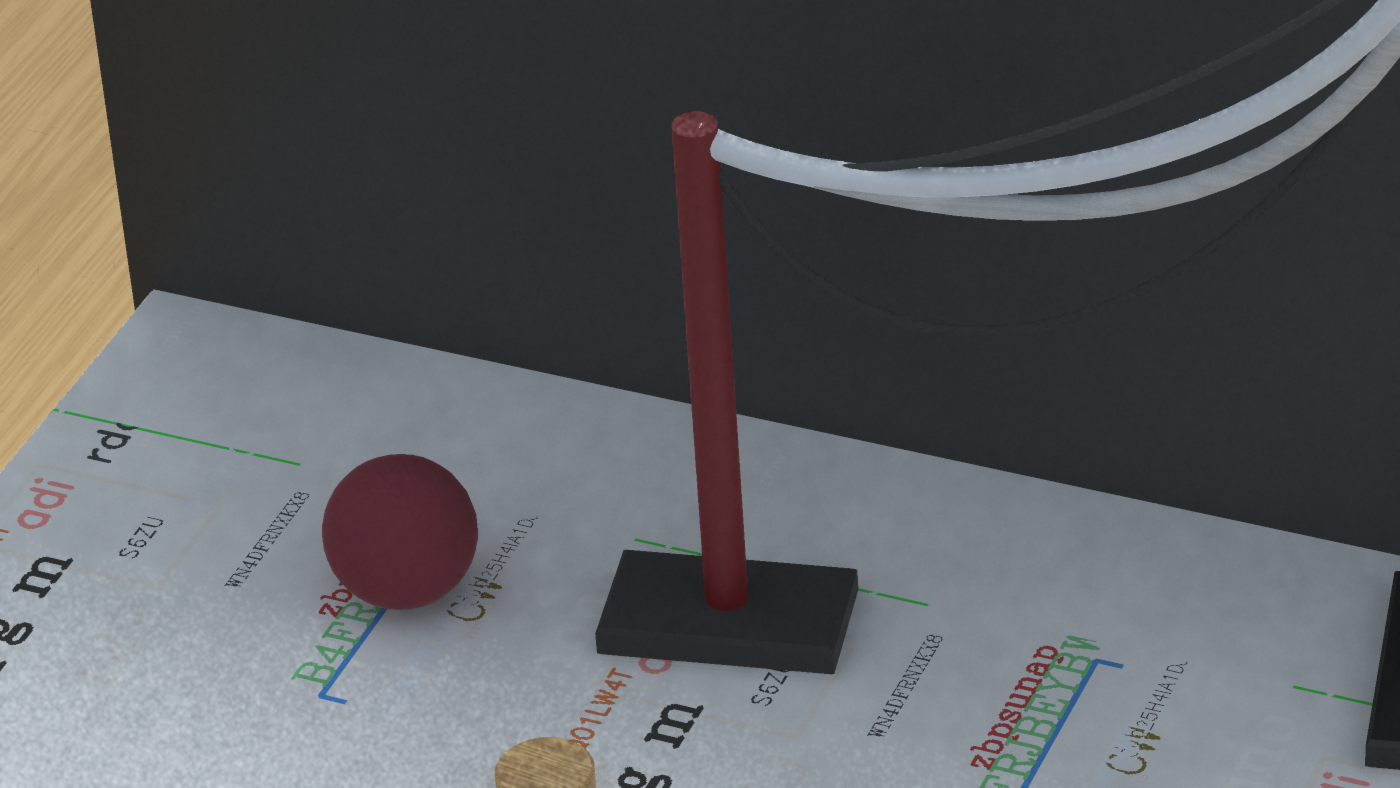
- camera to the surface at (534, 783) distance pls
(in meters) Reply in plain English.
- It's 2.28 meters away.
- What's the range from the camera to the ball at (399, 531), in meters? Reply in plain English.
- It's about 2.36 meters away.
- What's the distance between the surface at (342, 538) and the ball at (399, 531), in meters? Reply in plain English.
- 0.03 meters or so.
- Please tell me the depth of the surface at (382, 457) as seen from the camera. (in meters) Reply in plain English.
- The depth is 2.39 meters.
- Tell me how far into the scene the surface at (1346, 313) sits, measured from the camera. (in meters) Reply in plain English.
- Around 2.34 meters.
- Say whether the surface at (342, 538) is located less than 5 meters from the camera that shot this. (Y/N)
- Y.
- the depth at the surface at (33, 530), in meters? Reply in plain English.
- It's about 2.47 meters away.
